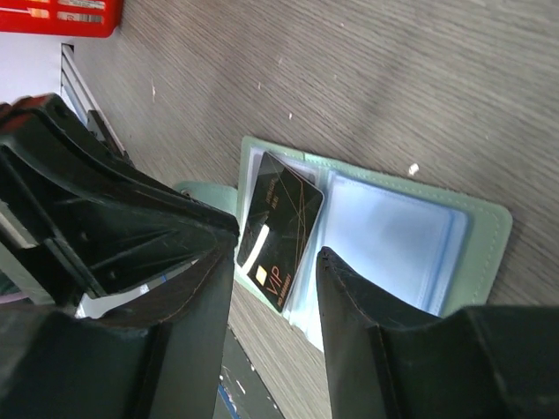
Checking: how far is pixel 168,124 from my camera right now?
31.6 cm.
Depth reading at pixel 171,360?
6.5 cm.
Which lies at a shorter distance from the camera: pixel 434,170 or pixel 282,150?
Pixel 434,170.
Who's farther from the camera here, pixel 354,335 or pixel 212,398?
Pixel 212,398.
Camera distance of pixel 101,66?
44.4 cm.
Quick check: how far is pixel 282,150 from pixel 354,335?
13.8 cm.
